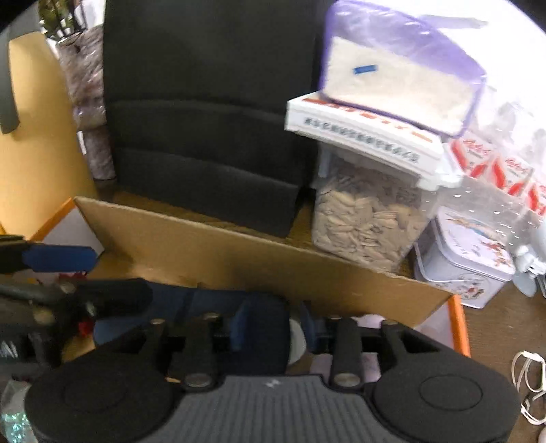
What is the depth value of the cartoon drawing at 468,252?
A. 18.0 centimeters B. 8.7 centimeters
A
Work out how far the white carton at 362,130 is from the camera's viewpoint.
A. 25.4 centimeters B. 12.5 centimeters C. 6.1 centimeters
B
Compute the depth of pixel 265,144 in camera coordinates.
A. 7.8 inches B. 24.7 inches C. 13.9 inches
A
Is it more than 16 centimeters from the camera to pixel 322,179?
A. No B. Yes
B
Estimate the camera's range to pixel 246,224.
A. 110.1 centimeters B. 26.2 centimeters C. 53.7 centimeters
B
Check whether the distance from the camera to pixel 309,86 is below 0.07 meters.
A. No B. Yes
A
